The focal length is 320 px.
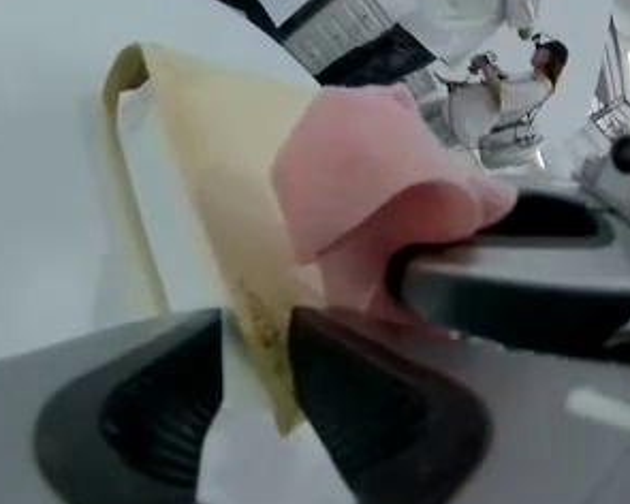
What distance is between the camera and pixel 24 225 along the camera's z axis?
0.094 metres

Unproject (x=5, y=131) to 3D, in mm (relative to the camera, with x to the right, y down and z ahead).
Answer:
(-125, -41, 87)

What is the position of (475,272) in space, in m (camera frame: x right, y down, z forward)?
(0.049, 0.008, 0.099)

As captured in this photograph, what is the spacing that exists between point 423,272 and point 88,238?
0.423 ft

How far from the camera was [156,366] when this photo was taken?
8.1 centimetres

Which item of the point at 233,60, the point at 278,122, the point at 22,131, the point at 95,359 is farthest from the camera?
the point at 233,60

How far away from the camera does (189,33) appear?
19.4 centimetres

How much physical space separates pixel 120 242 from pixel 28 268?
41mm

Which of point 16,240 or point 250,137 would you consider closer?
point 16,240

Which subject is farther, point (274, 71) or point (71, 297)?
point (274, 71)

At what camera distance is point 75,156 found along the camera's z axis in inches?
4.51

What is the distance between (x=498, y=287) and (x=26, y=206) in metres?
0.168

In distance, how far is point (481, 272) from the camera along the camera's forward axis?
9.9cm

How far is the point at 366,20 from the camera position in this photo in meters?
1.709

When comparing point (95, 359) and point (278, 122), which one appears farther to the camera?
point (278, 122)

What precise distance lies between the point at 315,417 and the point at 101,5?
246mm

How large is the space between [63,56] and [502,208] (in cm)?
20.3

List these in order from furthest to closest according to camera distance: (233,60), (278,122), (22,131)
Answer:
(233,60) → (278,122) → (22,131)

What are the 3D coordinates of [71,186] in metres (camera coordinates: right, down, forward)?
(-0.104, -0.022, 0.112)

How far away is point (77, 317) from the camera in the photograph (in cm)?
10.8

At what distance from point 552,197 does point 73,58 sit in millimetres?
245

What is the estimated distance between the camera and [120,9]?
142 mm

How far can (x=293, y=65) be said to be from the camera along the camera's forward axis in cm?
33.5
